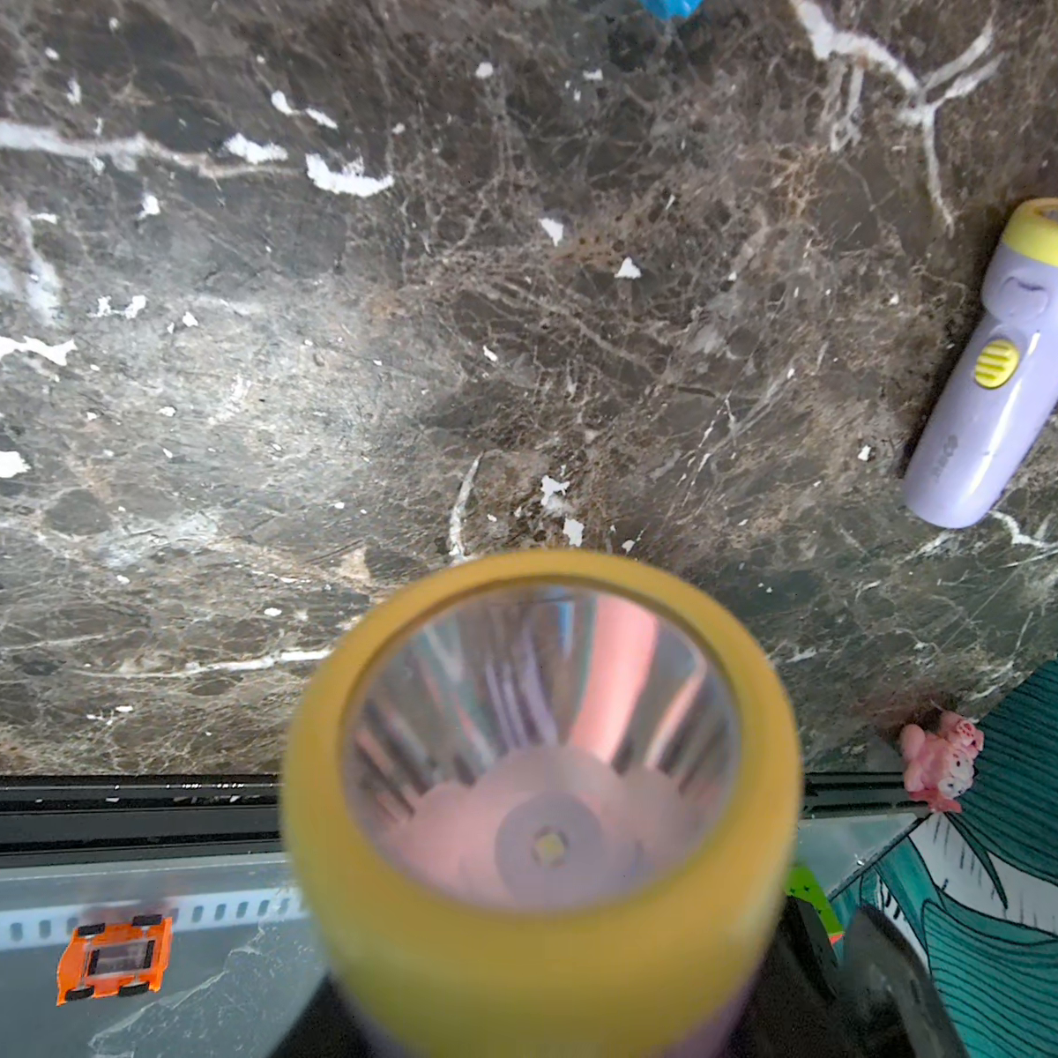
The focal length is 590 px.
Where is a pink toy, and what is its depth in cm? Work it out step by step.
Location: (940, 756)
Edge pixels: (925, 801), (948, 711)
Apparent size = √((948 − 925)² + (801 − 711)²) = 93 px
Physical size ≈ 6.5 cm
Distance from the camera = focal length × physical size ÷ apparent size = 590 × 6.5 ÷ 93 = 41.2 cm
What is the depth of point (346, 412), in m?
0.191
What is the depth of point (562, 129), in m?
0.162
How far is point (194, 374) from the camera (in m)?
0.172
